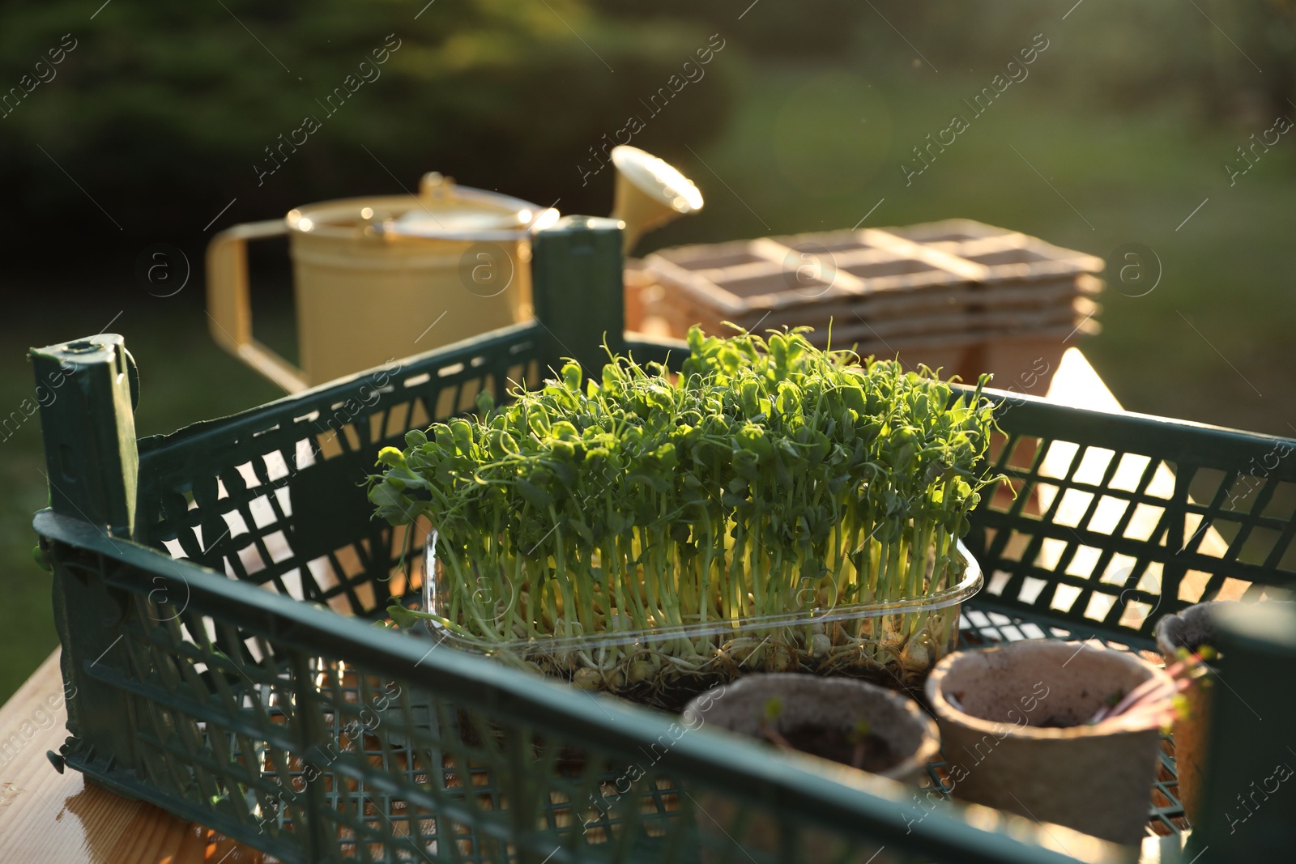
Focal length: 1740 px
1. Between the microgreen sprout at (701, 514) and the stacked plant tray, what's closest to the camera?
The microgreen sprout.
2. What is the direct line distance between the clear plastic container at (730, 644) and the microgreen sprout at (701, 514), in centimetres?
Approximately 4.3 centimetres.
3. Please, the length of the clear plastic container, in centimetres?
Approximately 16.8 centimetres.
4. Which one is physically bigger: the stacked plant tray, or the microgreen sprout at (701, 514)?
The stacked plant tray.
